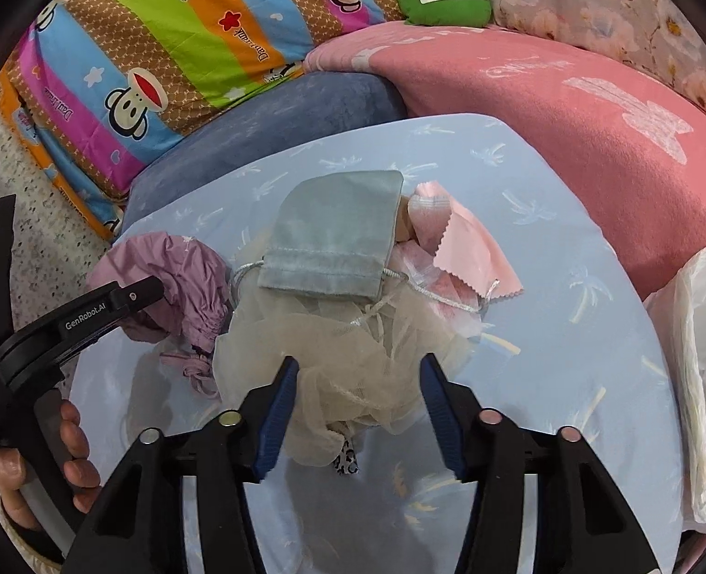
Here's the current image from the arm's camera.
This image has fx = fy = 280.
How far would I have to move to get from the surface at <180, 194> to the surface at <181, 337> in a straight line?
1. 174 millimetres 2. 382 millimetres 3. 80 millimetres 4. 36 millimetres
2
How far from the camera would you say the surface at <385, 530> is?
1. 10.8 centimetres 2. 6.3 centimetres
1
